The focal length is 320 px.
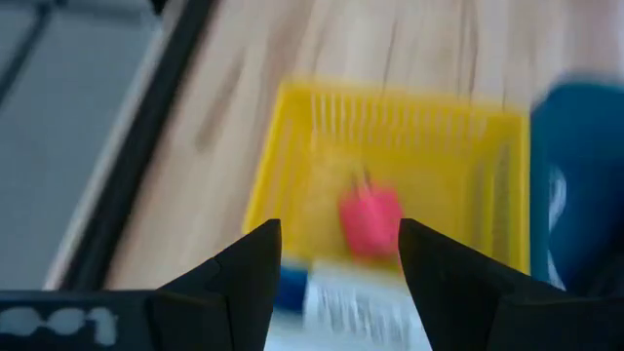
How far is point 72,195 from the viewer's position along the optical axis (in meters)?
0.281

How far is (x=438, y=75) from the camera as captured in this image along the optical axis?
276 millimetres

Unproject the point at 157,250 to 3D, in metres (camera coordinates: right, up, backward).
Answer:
(-0.126, -0.058, -0.252)

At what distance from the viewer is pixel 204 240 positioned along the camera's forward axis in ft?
0.827

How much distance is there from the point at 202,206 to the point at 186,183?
0.085ft

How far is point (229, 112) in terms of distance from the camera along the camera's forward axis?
287 millimetres

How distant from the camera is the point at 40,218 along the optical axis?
0.277 m

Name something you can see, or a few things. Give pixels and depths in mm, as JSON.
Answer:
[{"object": "block", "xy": [370, 219], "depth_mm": 211}]

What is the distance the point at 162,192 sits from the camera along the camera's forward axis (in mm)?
269

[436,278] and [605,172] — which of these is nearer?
[436,278]

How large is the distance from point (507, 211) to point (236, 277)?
0.171m

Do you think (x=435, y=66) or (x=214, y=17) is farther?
(x=214, y=17)

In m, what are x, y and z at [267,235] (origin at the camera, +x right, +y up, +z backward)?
(-0.013, -0.016, -0.089)

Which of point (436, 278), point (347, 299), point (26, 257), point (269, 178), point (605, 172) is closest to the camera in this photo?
point (436, 278)

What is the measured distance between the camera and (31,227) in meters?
0.275

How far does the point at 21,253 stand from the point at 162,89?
184 millimetres

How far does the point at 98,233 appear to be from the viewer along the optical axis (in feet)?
0.805

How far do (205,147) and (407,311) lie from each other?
0.693 feet
